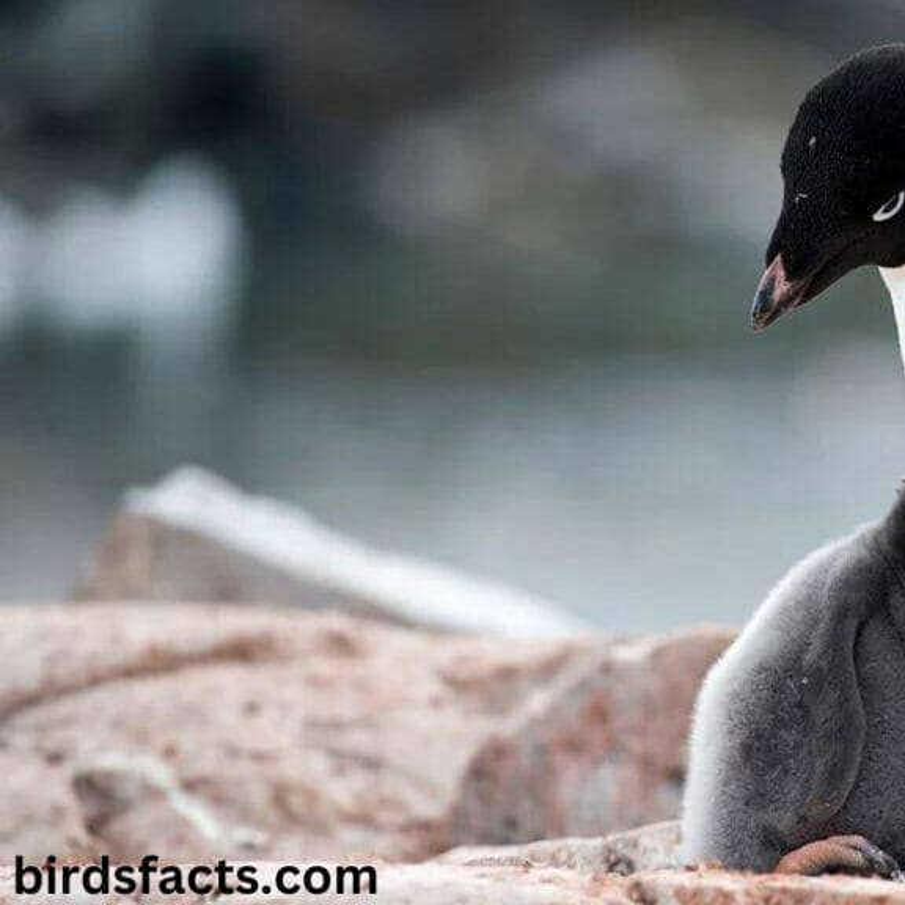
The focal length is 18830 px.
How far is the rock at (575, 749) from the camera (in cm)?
1107.2
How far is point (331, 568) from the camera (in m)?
14.261
